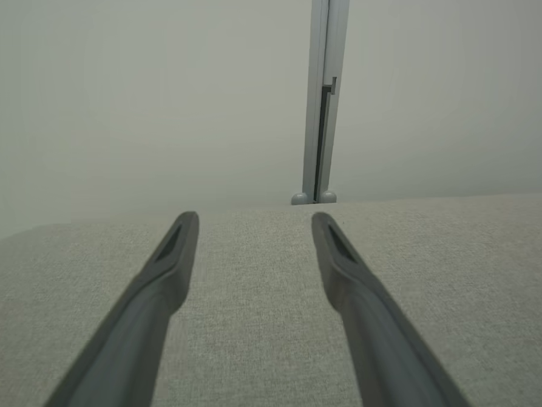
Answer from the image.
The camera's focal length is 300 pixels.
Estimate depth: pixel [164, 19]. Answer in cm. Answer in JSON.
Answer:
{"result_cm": 52.4}
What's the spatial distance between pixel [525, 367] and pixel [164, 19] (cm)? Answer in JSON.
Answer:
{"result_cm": 66.7}
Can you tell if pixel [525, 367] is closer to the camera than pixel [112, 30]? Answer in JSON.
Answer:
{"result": true}
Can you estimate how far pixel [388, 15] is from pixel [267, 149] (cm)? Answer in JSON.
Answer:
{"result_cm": 34.7}
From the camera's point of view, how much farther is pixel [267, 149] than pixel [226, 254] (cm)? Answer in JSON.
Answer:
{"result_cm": 34.1}
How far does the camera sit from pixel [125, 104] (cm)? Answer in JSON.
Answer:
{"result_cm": 59.2}
